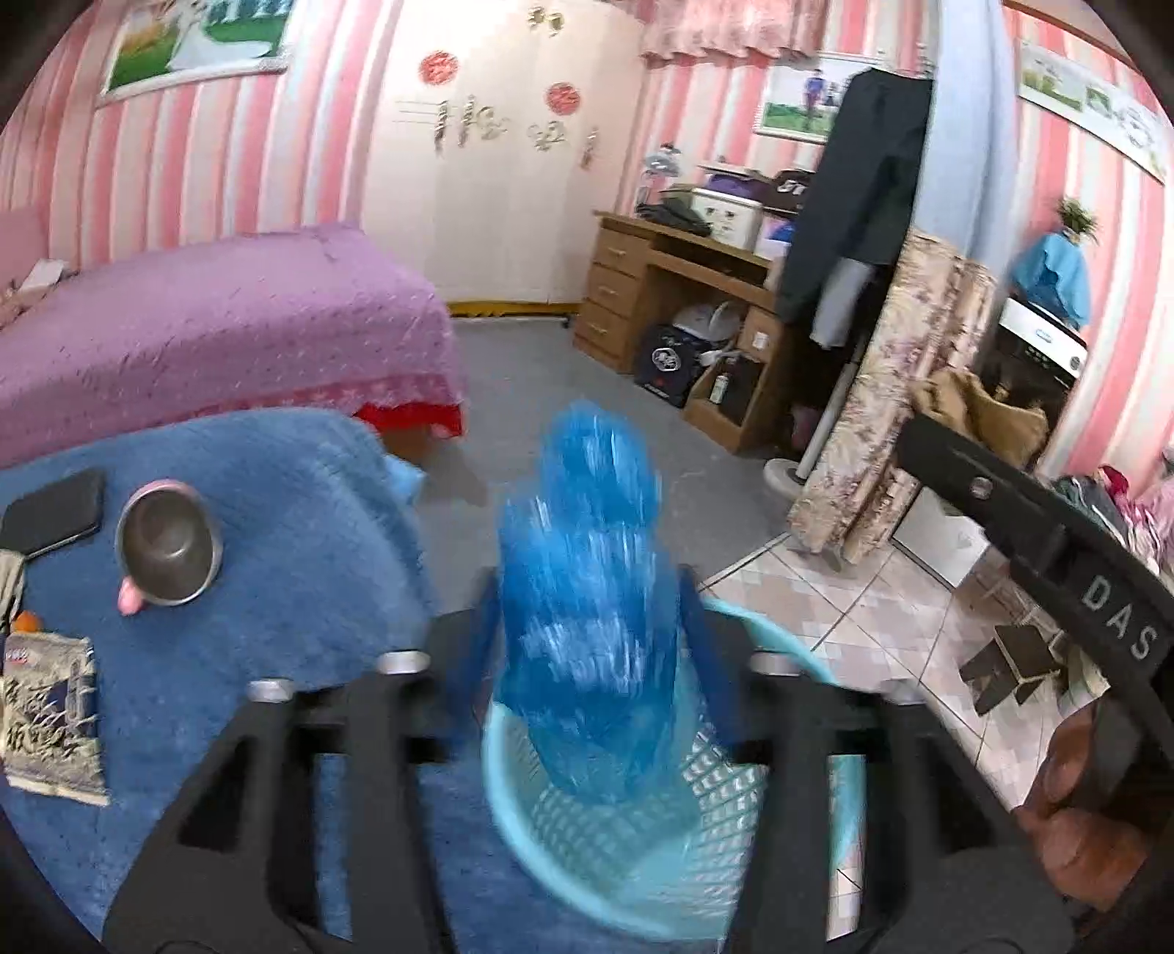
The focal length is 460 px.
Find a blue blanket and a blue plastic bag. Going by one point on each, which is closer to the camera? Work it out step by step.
Blue blanket: pixel (320, 588), depth ≈ 25.4 cm
Blue plastic bag: pixel (588, 584), depth ≈ 10.7 cm
Comparison: 10.7 < 25.4
Closer to the camera: blue plastic bag
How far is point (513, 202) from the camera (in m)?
2.181
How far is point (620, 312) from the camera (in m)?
2.032
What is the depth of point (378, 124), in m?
1.518
